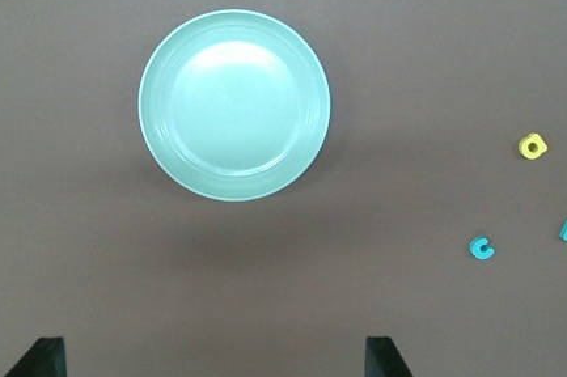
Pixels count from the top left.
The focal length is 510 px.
Q1. Euclidean distance, fingertips → the plate located at 235,88 in mm?
A1. 396 millimeters

